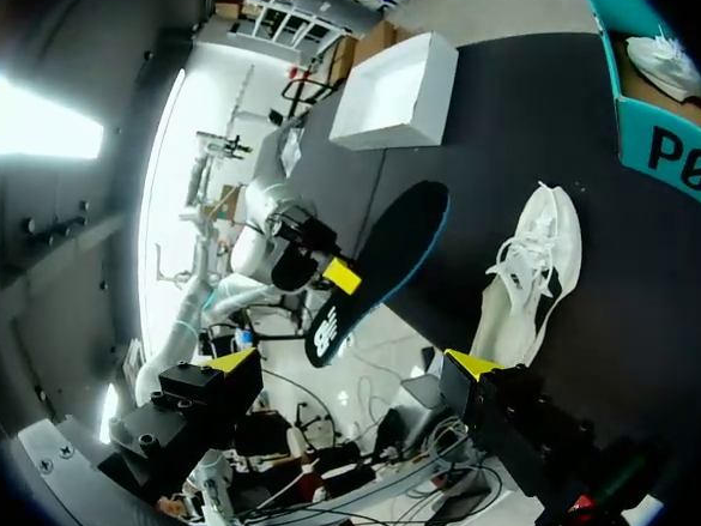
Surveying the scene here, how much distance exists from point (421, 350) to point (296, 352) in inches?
78.91

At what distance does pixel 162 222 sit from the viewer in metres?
3.58

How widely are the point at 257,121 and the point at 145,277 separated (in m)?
3.45

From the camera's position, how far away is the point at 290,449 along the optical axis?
189.9 centimetres

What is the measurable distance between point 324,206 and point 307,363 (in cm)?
224.8

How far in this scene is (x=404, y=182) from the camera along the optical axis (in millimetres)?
582

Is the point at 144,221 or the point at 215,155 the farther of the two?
the point at 144,221

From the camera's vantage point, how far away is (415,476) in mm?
721

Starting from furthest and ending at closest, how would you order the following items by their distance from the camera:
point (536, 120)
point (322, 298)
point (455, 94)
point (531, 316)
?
1. point (322, 298)
2. point (455, 94)
3. point (536, 120)
4. point (531, 316)

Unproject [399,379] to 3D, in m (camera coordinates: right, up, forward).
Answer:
(0.322, -0.765, 1.526)

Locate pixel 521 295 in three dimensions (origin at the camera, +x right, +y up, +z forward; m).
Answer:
(0.177, -0.033, 0.218)

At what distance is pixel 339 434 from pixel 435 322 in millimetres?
2183

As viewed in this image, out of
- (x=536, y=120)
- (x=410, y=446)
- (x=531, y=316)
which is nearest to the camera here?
(x=531, y=316)

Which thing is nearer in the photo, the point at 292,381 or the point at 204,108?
the point at 292,381

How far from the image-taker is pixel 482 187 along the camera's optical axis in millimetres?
403

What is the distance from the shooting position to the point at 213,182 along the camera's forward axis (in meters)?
3.77

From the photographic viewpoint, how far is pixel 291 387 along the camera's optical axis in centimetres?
302.3

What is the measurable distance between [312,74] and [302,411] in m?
5.83

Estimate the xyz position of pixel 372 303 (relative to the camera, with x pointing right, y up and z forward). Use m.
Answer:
(0.021, -0.040, 0.248)

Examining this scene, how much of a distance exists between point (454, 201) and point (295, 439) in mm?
2304

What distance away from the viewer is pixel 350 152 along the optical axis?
2.675 feet

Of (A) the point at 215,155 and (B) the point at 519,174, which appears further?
(A) the point at 215,155

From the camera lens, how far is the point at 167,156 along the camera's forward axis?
10.767 feet
